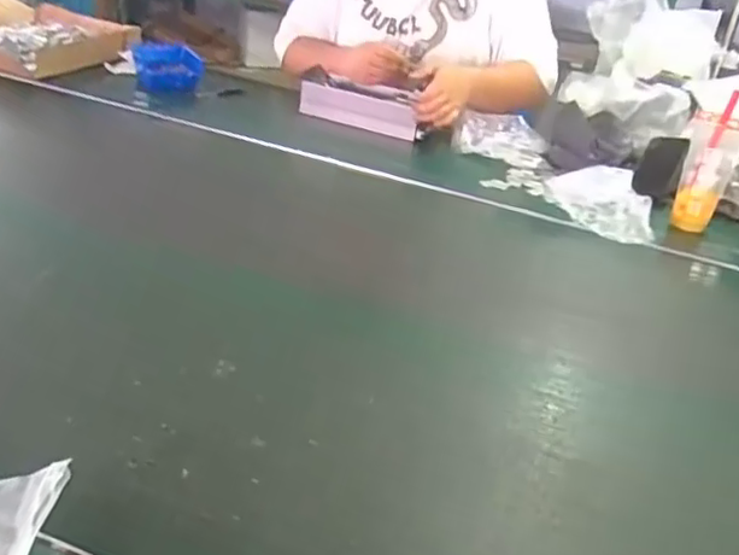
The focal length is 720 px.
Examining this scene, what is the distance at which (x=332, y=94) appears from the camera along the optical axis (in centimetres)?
135.1

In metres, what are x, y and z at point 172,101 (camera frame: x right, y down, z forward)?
(-0.381, -0.340, 1.394)

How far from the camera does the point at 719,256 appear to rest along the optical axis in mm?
1116

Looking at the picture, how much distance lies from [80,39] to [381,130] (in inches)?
27.85

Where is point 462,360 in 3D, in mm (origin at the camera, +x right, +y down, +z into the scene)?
(159, 141, 1221)

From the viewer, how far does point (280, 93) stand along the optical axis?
1.429 metres

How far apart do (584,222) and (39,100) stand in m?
1.130

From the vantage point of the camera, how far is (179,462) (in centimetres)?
61.7

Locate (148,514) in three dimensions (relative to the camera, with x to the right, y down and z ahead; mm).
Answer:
(-177, 191, 579)

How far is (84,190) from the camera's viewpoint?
149.6 cm

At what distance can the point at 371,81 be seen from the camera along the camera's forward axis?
54.09 inches

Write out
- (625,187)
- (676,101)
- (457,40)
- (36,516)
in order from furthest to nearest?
(457,40) > (676,101) > (625,187) > (36,516)

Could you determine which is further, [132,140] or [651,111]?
[132,140]

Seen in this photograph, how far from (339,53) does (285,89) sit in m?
0.130

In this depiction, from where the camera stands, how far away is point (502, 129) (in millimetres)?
1303

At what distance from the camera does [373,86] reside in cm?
136.8

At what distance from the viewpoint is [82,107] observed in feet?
4.941

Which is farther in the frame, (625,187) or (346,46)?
(346,46)

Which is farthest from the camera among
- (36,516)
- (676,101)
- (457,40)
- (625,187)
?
(457,40)

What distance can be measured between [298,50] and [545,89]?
0.516 meters

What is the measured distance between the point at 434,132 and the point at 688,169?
0.458 metres

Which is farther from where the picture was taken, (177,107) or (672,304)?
(177,107)

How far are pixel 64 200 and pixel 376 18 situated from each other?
0.732m
